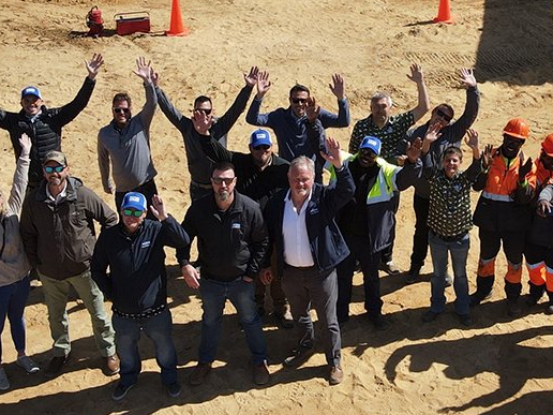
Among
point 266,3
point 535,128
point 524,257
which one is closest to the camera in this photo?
point 524,257

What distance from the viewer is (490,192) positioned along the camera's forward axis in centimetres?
776

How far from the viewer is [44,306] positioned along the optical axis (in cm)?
887

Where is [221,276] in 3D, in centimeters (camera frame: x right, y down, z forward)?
(-45, 56, 687)

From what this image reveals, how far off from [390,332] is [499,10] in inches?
437

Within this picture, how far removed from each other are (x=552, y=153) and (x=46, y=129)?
16.3ft

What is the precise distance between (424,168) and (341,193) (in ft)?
5.38

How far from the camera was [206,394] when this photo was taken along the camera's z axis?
7.29m

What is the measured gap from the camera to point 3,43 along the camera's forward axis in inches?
615

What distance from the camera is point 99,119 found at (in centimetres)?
1305

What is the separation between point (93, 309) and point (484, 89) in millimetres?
9068

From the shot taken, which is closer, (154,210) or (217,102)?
(154,210)

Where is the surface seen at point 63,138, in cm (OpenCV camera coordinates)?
(-313, -101, 1255)

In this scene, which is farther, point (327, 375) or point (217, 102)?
point (217, 102)

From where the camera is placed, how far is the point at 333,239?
22.7 ft

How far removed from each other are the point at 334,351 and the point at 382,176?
5.23 ft

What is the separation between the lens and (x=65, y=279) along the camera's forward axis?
7.18 metres

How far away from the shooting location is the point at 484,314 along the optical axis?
326 inches

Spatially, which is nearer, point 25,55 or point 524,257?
point 524,257

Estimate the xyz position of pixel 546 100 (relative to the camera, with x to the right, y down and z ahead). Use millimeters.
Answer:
(4528, -1800, 13884)

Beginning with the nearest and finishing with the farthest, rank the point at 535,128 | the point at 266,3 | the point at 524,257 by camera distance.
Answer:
1. the point at 524,257
2. the point at 535,128
3. the point at 266,3

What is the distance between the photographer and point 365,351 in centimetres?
779

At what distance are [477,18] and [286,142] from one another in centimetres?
963
